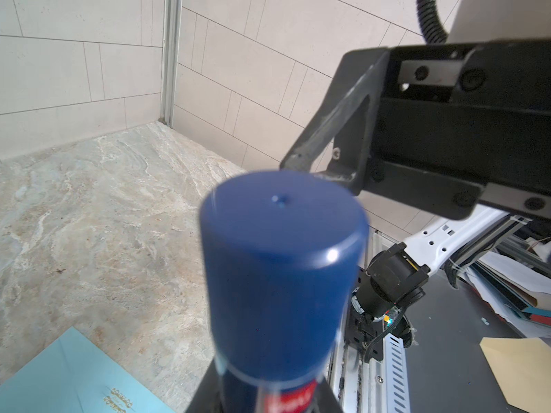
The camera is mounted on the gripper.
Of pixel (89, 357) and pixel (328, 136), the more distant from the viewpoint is pixel (89, 357).
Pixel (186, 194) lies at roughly 55.3 cm from the camera.
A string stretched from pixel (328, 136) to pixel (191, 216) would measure 46.7 cm.
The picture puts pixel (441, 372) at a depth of 45.2 cm.
